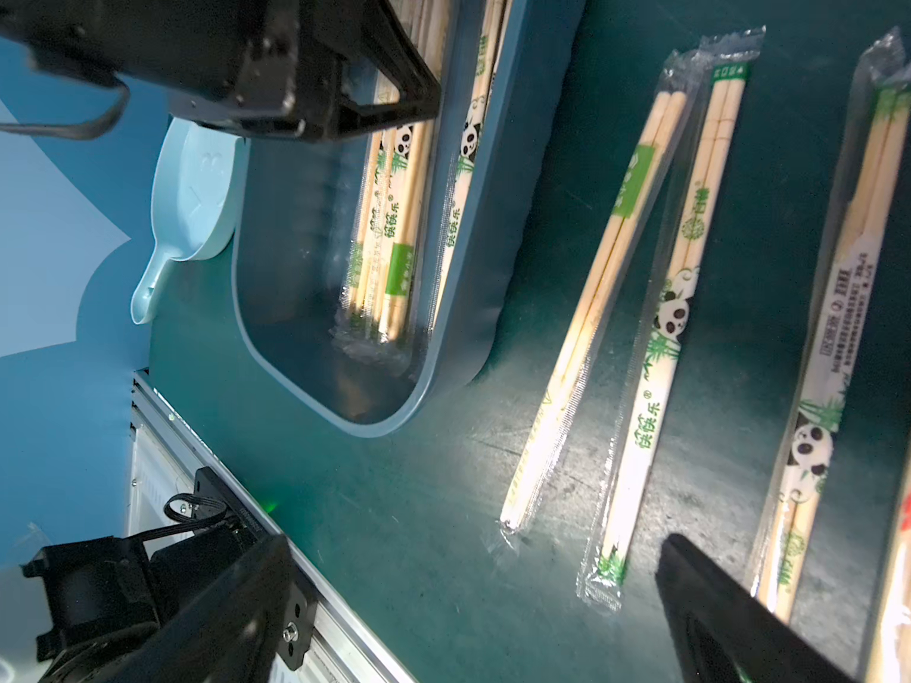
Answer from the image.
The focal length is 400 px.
<question>What tool-frame translation puts the tip on the storage box at (482, 234)? No need to be exact.</question>
<answer>0.01 m right, then 0.05 m up, then 0.09 m forward</answer>
